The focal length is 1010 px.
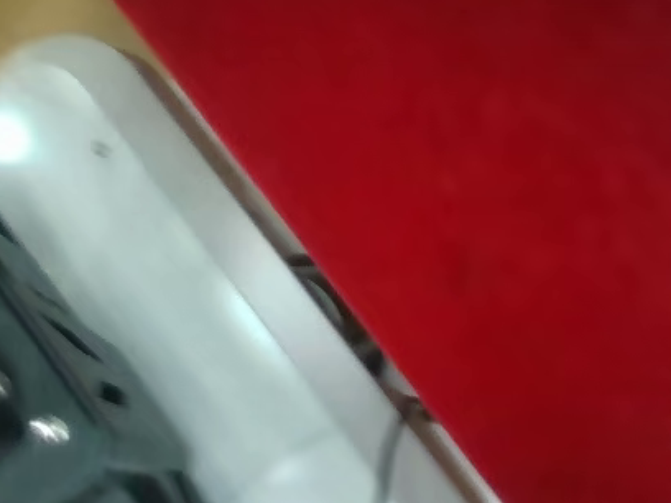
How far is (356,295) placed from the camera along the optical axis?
400 millimetres

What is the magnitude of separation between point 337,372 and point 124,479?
0.161 m

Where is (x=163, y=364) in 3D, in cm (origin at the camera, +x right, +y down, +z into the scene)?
(-9.8, 6.4, 57.8)

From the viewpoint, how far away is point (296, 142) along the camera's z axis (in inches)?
16.01

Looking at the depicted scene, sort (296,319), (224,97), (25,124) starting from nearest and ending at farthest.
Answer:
(224,97)
(296,319)
(25,124)

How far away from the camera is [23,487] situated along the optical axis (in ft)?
1.223

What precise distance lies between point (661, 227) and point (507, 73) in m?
0.081

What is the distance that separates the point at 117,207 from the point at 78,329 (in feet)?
0.437

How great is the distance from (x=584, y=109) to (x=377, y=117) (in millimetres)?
79

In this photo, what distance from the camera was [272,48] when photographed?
409 millimetres

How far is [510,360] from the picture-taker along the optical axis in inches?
15.03

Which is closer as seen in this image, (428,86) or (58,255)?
(428,86)

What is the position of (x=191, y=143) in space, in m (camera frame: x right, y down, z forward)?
(-0.082, -0.062, 0.584)

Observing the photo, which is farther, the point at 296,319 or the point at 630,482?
the point at 296,319

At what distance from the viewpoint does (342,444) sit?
547 mm

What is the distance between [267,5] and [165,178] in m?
0.195

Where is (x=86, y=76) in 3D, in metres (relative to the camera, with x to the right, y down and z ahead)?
(-0.147, -0.103, 0.609)

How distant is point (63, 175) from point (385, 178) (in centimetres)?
27.7

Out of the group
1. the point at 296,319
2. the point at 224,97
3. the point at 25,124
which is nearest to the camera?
the point at 224,97

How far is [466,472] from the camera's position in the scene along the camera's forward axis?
21.87 inches

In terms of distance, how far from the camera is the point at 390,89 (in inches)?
15.51

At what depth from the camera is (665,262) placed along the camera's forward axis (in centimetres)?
36.3

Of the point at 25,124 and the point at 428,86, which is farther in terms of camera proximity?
the point at 25,124
